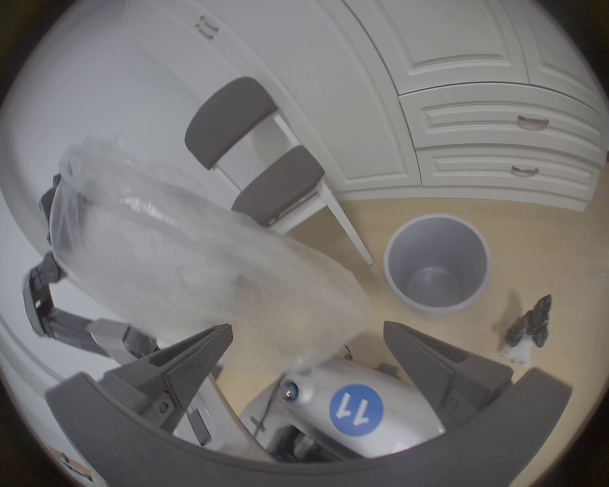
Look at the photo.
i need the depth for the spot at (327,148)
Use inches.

Roughly 25.3in.

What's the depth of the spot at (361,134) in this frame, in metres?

Roughly 0.512m.

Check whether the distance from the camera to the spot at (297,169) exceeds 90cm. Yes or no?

No.

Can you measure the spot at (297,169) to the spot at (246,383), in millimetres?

Roughly 913mm.

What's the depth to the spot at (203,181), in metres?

Roughly 0.879m.

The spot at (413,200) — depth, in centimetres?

Roughly 65.0cm.

